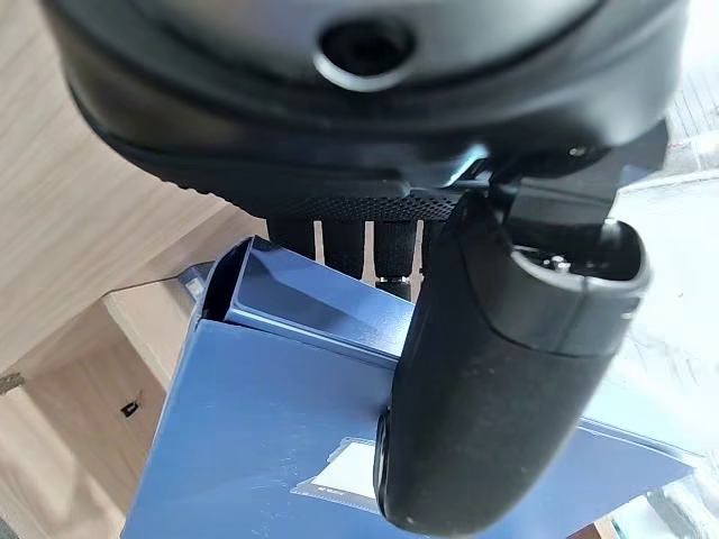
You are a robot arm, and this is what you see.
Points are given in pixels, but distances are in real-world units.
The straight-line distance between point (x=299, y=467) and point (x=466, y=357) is 9cm.
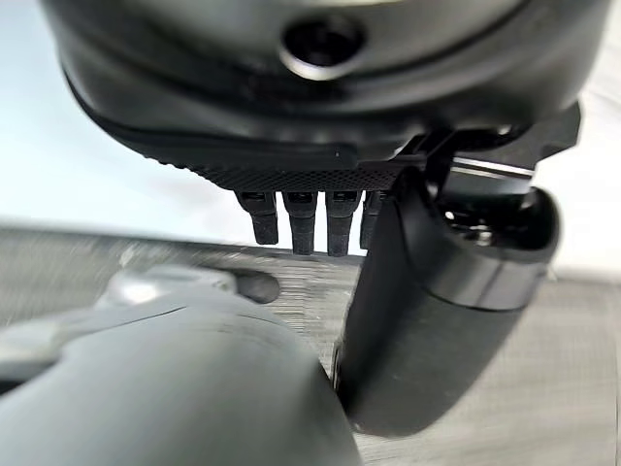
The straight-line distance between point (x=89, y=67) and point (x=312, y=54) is 3cm.
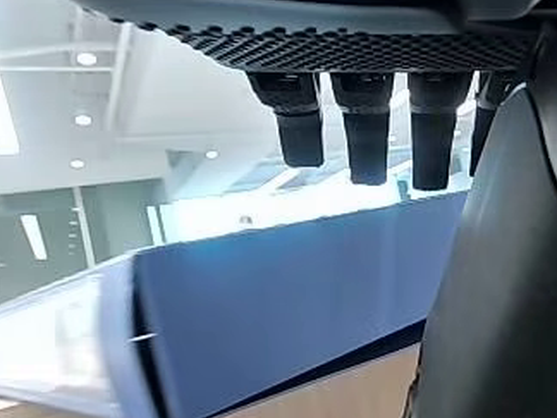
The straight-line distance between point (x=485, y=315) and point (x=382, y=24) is 4cm.
